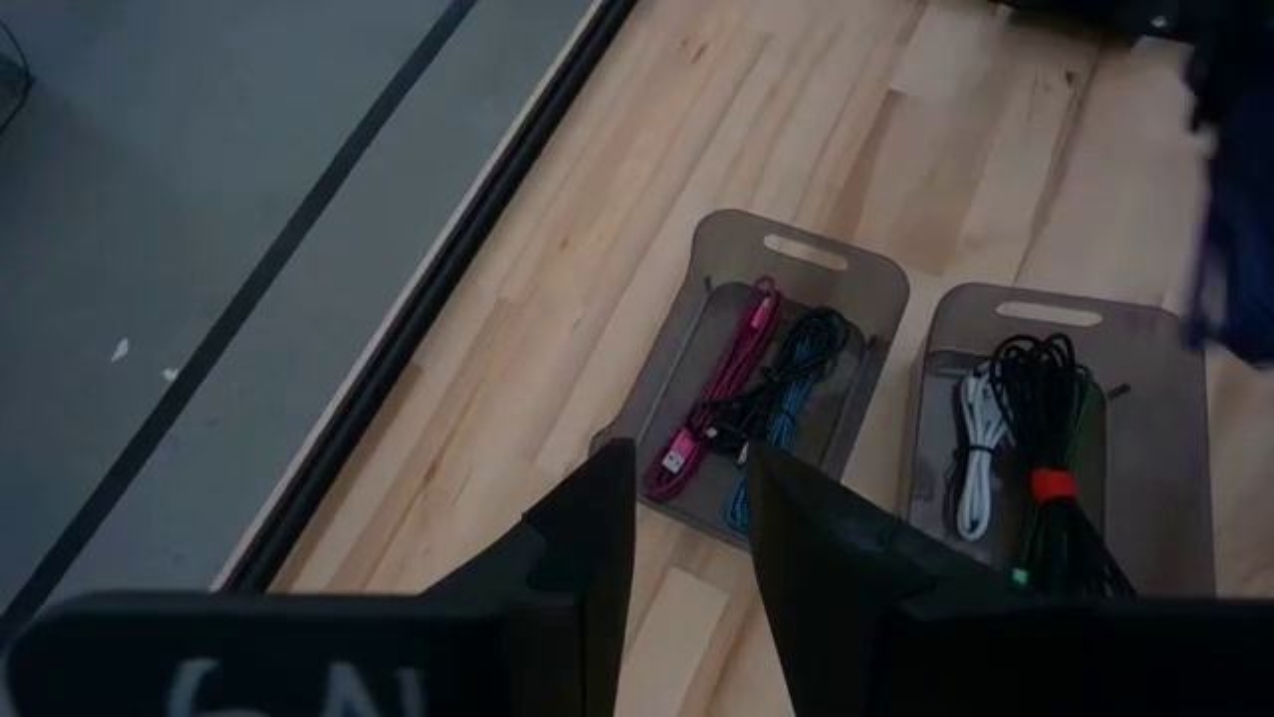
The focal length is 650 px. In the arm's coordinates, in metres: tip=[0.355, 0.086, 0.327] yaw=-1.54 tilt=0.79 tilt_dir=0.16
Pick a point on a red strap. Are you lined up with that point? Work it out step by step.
Red strap: at (1050, 480)
Spot straight below the gripper: (730, 614)
Error right in the picture ≈ 0.194 m
Error up in the picture ≈ 0.068 m
Picture right, in the arm's axes = (cos(yaw), sin(yaw)) = (cos(-1.54), sin(-1.54)) = (0.031, -1.000)
Picture up, in the arm's axes = (-sin(yaw), cos(yaw)) = (1.000, 0.031)
Move = error right × picture right + error up × picture up = 0.194 × (0.031, -1.000) + 0.068 × (1.000, 0.031) = (0.074, -0.192) m
Target = tip + move = (0.355, 0.086) + (0.074, -0.192) = (0.429, -0.106) m
Distance to move = √(0.074² + (-0.192)²) = 0.206 m
Lined up (within 0.02 m)? 0.206 ≥ 0.02, so no
